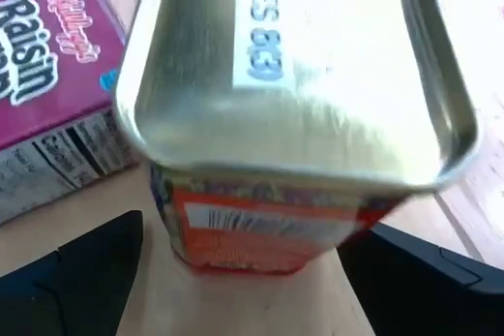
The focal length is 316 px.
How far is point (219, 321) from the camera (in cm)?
10.3
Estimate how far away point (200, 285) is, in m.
0.11
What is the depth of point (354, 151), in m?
0.04
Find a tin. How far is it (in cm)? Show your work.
Location: (296, 126)
Edges: (126, 136), (476, 136)
Apparent size = 476 - 126 = 350 px
Physical size ≈ 4.8 cm
Depth = focal length * physical size / apparent size = 316 * 4.8 / 350 = 4.3 cm
